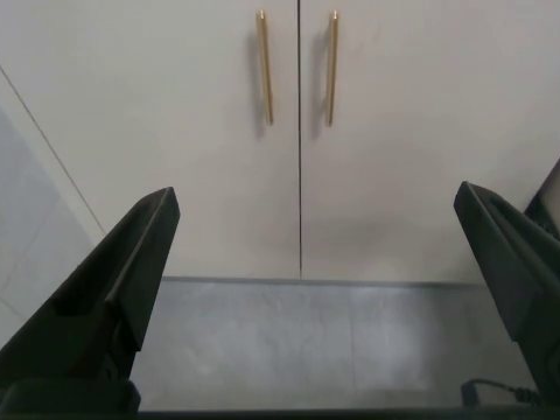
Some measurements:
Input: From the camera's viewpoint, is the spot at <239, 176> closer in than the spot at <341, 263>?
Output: yes
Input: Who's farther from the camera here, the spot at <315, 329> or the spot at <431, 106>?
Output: the spot at <315, 329>
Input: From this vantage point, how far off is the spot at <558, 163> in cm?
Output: 59.5 cm
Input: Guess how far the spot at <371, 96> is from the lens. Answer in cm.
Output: 51.2 cm
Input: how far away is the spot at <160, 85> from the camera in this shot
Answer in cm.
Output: 51.6 cm
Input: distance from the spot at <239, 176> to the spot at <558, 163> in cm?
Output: 51.8 cm
